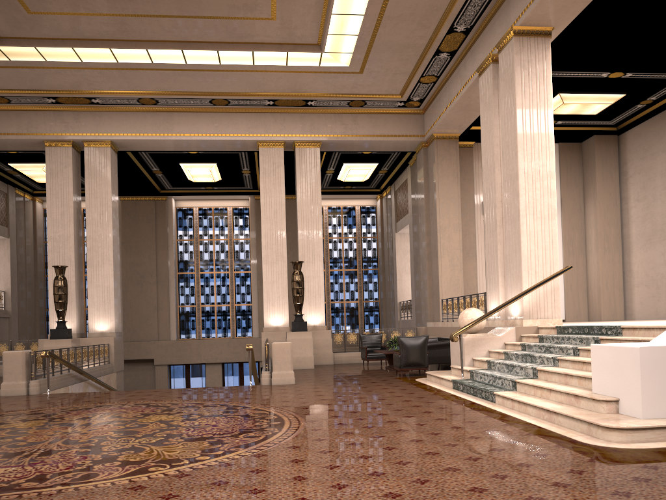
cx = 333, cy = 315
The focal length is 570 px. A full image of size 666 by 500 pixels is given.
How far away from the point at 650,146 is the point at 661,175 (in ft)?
3.08

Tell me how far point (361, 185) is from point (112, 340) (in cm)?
1147

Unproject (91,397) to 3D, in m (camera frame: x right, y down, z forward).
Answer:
(-4.10, 1.38, 9.72)

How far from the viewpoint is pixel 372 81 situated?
48.2ft

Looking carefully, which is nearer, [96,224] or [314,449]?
[314,449]

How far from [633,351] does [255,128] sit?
13047 millimetres

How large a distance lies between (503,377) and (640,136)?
1141cm

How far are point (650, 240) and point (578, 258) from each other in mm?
2130

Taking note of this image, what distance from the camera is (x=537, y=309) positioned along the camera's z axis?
1026 cm

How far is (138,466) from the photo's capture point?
4.70 m

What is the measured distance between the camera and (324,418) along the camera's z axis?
6.79 metres

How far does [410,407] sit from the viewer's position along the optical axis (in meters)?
7.47

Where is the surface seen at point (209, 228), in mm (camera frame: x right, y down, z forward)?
(-5011, -3560, 23297)

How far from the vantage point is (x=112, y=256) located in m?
15.7

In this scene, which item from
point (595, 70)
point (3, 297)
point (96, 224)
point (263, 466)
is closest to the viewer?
point (263, 466)

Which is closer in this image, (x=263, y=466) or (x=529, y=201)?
(x=263, y=466)

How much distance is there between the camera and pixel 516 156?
10.3m

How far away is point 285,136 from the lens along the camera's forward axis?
16144mm

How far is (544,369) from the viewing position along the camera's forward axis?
7414 millimetres

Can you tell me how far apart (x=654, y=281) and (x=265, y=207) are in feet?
35.3

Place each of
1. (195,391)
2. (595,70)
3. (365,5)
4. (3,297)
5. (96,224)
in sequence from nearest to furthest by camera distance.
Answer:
(195,391), (365,5), (595,70), (96,224), (3,297)

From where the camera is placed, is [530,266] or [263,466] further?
[530,266]

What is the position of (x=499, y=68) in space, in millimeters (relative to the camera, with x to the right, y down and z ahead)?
(3191, -4722, 10959)
